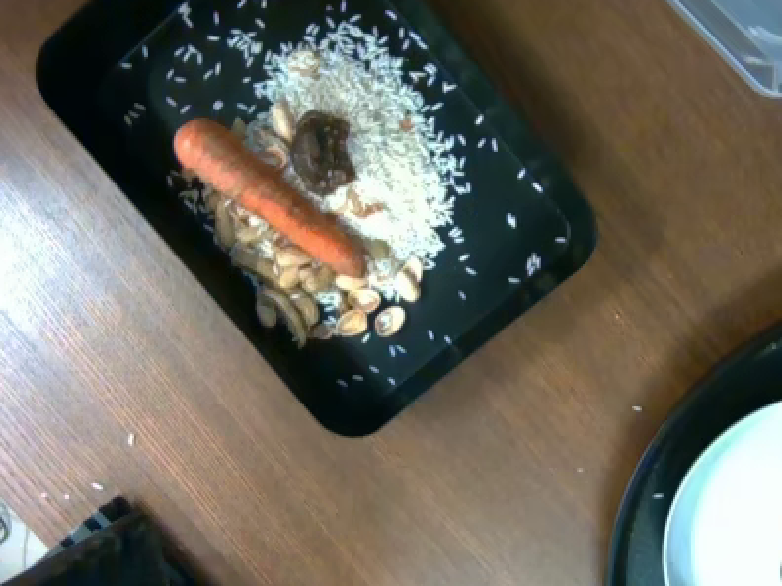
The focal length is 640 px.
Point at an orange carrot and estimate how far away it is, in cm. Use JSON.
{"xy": [212, 152], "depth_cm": 33.9}
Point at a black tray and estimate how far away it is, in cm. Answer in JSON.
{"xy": [352, 379], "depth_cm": 38.4}
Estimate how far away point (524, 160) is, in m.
0.364
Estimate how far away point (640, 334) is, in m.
0.379
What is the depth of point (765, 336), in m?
0.367
